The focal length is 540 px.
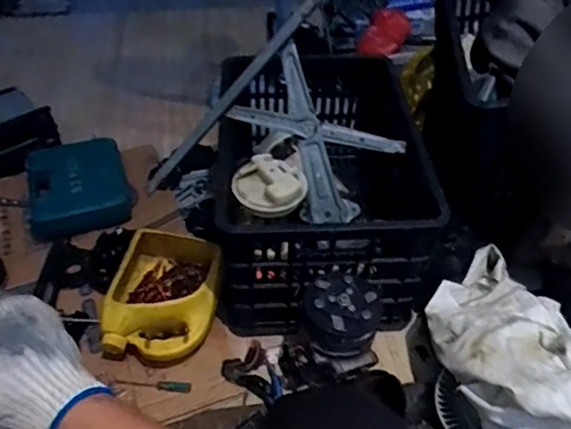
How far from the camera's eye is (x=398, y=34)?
157.7 centimetres

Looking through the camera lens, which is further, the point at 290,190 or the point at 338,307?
the point at 290,190

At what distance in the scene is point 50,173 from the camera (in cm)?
107.4

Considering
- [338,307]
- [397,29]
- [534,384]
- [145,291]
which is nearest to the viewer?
[534,384]

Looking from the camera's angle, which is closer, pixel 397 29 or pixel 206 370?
pixel 206 370

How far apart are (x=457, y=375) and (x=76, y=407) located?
58.2 centimetres

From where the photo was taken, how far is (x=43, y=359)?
0.355 metres

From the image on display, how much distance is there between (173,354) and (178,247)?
7.94 inches

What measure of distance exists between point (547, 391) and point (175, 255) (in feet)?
2.095

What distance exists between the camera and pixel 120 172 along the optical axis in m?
1.079

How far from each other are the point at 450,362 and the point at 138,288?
541 mm

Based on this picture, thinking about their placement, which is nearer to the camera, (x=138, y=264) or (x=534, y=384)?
(x=534, y=384)

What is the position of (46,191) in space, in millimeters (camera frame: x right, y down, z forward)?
(-474, -45, 1070)

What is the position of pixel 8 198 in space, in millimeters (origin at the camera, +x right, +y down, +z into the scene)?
(-551, -32, 1073)

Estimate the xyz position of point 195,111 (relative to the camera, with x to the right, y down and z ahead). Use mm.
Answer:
(-239, -275, 1436)

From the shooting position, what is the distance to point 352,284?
0.793m

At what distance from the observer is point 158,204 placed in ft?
3.853

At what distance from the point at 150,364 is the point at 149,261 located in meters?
0.200

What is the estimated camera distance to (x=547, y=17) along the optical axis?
97.2 cm

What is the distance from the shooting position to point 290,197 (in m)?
0.859

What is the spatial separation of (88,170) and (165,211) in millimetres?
196

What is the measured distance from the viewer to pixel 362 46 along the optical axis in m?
1.509

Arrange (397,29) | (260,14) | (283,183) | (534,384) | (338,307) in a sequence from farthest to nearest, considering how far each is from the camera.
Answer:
(260,14), (397,29), (283,183), (338,307), (534,384)
